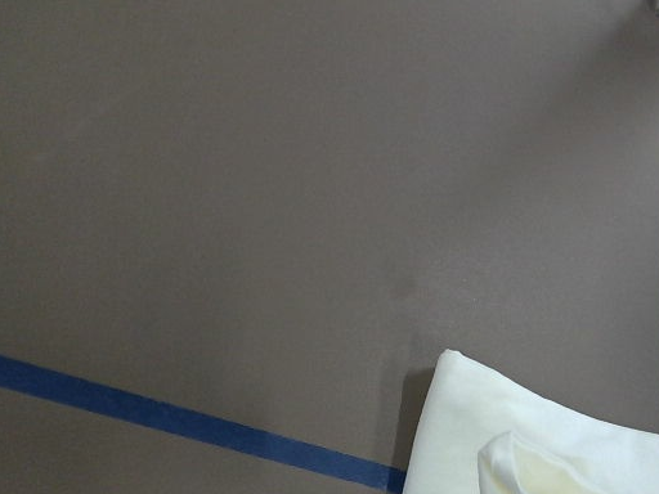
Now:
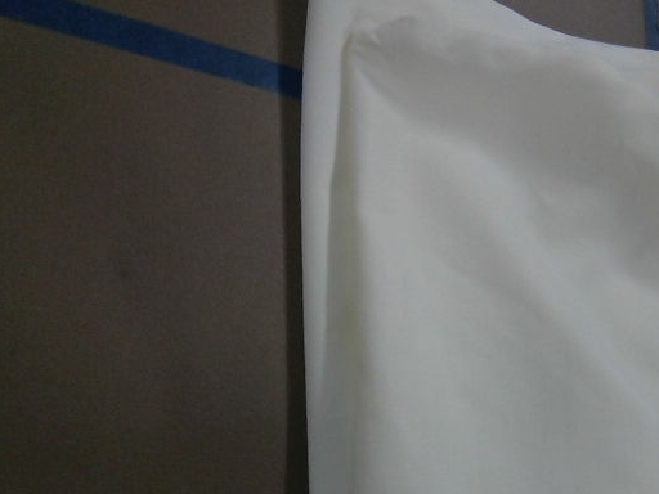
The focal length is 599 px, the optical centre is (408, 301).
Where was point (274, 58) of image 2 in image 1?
[388, 463]
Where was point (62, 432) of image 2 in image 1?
out of view
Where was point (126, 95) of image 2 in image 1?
out of view
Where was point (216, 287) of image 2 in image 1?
out of view
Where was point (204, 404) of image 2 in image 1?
out of view
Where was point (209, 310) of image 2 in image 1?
out of view
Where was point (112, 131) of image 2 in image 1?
out of view
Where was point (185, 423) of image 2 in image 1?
out of view
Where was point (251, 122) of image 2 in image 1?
out of view
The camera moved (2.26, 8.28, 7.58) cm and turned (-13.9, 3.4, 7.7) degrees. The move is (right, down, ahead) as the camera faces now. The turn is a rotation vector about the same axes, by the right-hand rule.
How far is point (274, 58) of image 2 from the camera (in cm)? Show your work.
Match in image 1: (388, 463)
Lens distortion: small
Corrected for the turn = (388, 463) rotated by (13.9, -3.4, -7.7) degrees = (365, 318)
Disparity in y = 318 - 58 = 260 px
Pixels from centre = 318 - 301 = 17 px
Depth = (focal length * move down - pixels from centre * move ahead) / disparity = (599 * 8.28 - 17 * 7.58) / 260 = (4959.72 - 128.86) / 260 = 4830.86 / 260 = 18.6 cm
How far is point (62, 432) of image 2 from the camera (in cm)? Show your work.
Match in image 1: out of view, so can't triangulate
Depth by eye ~ 14.3 cm
